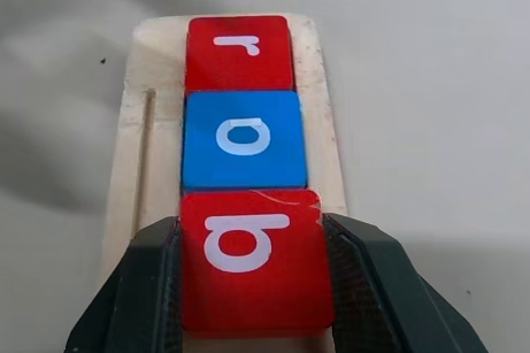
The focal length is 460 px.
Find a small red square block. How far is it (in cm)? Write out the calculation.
Pixel: (254, 255)
Edges: (255, 191), (258, 335)
Apparent size = √((258 − 255)² + (335 − 191)²) = 144 px
Actual size ≈ 3.1 cm
Distance from the camera = focal length × actual size ÷ apparent size = 460 × 3.1 ÷ 144 = 9.9 cm
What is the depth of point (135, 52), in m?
0.147
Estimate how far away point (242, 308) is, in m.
0.087
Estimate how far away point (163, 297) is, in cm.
6.8
